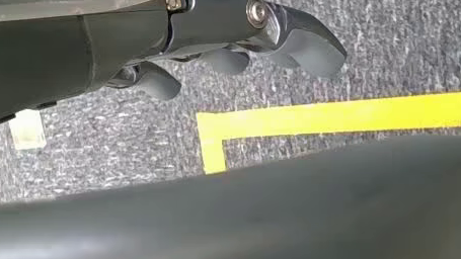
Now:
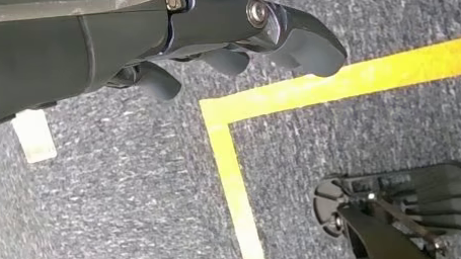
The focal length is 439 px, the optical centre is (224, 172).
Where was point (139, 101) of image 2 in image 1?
[136, 105]
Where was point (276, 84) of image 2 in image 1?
[274, 109]
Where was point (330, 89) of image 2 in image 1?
[326, 122]
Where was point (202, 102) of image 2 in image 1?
[198, 115]
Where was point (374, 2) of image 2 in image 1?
[379, 44]
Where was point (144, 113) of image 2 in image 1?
[139, 117]
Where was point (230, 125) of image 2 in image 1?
[224, 142]
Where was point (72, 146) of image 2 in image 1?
[63, 138]
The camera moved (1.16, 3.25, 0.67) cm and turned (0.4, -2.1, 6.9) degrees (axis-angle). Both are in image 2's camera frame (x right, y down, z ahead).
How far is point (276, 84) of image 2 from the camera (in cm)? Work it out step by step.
In image 1: (274, 109)
Lens distortion: small
Corrected for the turn = (274, 109) rotated by (-0.4, 2.1, -6.9) degrees = (282, 105)
Disparity in y = 105 - 84 = 21 px
Pixels from centre = 105 - 172 = -67 px
Depth = (focal length × move down - pixels from centre × move ahead) / disparity = (439 × 3.25 - (-67) × 0.67) / 21 = (1426.75 - (-44.89)) / 21 = 1471.64 / 21 = 70.1 cm
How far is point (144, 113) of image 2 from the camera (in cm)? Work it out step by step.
In image 1: (139, 117)
Lens distortion: small
Corrected for the turn = (139, 117) rotated by (-0.4, 2.1, -6.9) degrees = (150, 130)
Disparity in y = 130 - 113 = 17 px
Pixels from centre = 130 - 172 = -42 px
Depth = (focal length × move down - pixels from centre × move ahead) / disparity = (439 × 3.25 - (-42) × 0.67) / 17 = (1426.75 - (-28.14)) / 17 = 1454.89 / 17 = 85.6 cm
